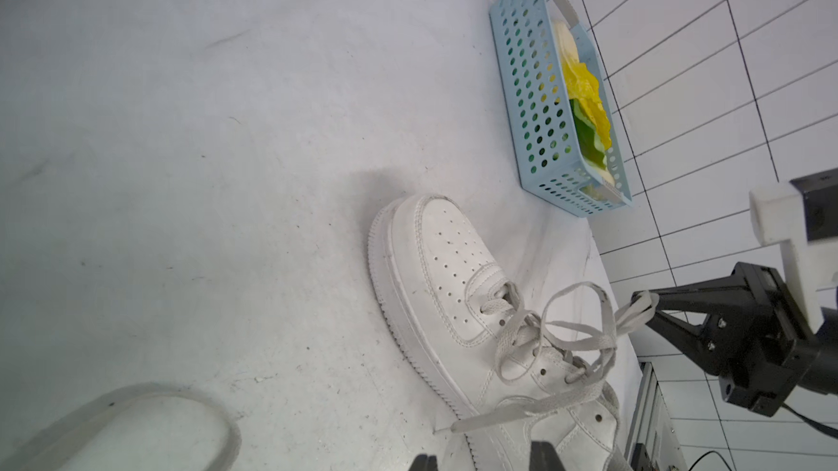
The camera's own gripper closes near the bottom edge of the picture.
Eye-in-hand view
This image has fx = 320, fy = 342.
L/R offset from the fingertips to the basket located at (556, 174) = 10.6 centimetres right
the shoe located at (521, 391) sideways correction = 3.5 centimetres right
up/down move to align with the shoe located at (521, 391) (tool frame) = 5.9 centimetres down
